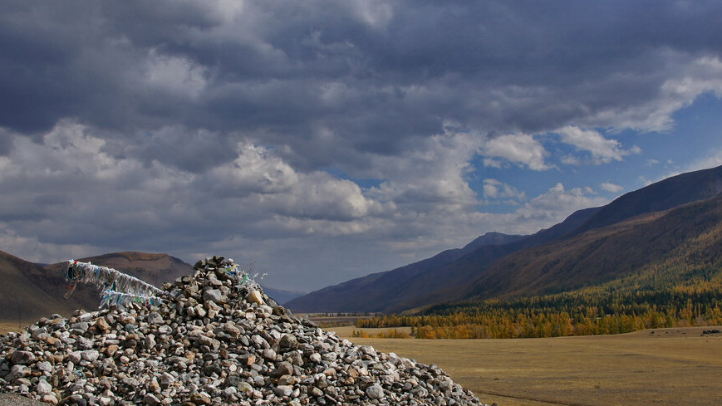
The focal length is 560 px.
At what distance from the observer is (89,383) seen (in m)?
16.5

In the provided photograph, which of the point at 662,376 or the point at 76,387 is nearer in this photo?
the point at 76,387

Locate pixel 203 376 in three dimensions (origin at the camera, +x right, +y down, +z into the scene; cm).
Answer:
(-483, 533, 1724)

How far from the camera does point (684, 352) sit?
75983 millimetres

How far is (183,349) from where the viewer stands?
18125 mm

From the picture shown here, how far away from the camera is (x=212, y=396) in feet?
53.2

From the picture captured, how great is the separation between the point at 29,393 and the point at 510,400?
82.6ft

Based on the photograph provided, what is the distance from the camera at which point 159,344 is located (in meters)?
18.4

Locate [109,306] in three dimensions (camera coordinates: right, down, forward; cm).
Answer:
(-945, 392, 2112)

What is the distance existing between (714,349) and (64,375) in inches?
3411

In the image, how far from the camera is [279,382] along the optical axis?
1726cm

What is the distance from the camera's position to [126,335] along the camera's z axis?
1834cm

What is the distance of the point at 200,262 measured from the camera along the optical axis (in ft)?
76.4

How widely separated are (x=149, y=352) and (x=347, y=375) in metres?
6.36

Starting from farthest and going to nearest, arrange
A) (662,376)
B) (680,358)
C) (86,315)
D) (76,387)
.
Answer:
1. (680,358)
2. (662,376)
3. (86,315)
4. (76,387)

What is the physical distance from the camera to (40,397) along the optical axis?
15.9m

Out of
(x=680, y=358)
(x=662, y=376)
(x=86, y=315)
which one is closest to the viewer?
(x=86, y=315)

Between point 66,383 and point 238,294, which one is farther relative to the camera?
point 238,294

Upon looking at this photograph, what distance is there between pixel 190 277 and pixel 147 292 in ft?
8.60

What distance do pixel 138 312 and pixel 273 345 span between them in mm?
5121

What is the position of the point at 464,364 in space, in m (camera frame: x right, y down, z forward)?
(11.06, 17.41, 60.59)

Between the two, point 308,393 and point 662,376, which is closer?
point 308,393

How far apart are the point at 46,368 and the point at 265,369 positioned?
253 inches
